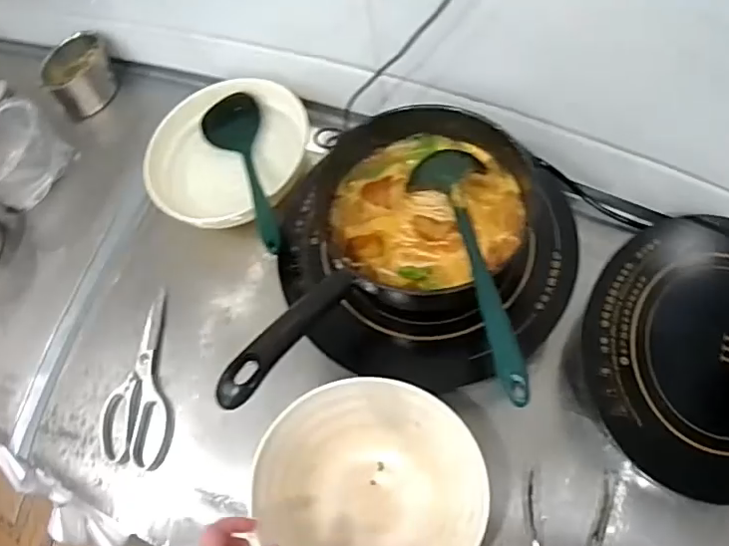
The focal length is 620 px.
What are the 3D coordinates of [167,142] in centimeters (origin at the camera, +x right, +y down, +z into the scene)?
(-26.4, -17.3, 77.6)

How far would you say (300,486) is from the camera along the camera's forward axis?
0.60 m

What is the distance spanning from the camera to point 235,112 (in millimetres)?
801

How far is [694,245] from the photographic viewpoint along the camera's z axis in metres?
0.62

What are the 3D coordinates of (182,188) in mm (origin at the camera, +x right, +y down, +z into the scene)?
(-244, -113, 790)

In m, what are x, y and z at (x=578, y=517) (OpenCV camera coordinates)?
(0.221, 0.258, 0.584)

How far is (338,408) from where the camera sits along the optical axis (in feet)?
1.97

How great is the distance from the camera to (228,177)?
2.598ft

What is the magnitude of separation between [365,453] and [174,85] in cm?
66.0

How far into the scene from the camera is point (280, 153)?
780 mm

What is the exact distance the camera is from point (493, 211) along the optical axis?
1.997 feet

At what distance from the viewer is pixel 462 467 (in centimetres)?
54.8

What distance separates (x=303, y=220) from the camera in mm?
680
